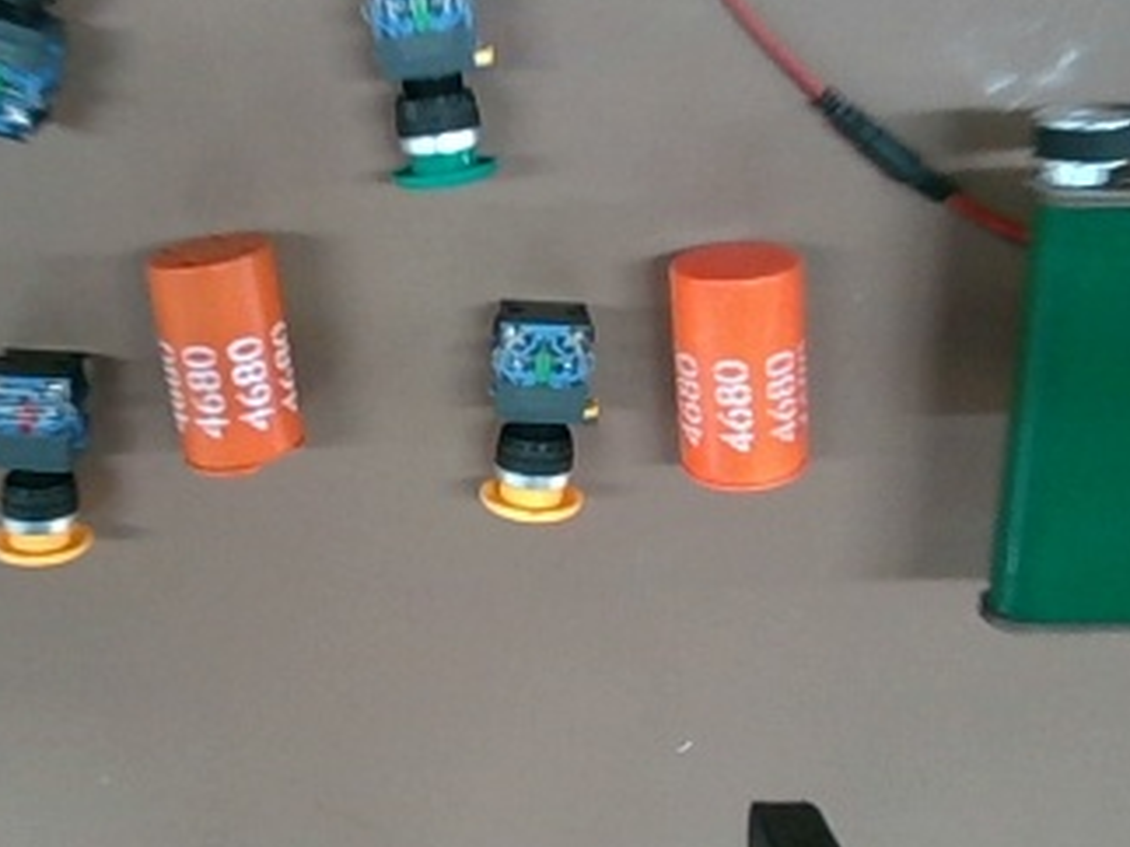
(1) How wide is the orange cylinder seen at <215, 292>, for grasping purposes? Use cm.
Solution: 4.6 cm
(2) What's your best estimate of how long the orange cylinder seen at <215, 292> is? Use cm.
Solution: 8.4 cm
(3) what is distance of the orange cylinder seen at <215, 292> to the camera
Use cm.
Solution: 47.2 cm
